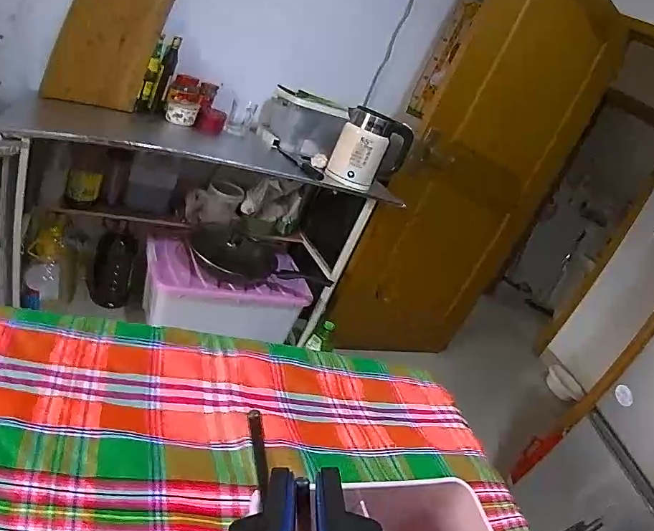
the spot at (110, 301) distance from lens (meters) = 1.51
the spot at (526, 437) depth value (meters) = 1.90
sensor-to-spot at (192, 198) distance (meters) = 1.48
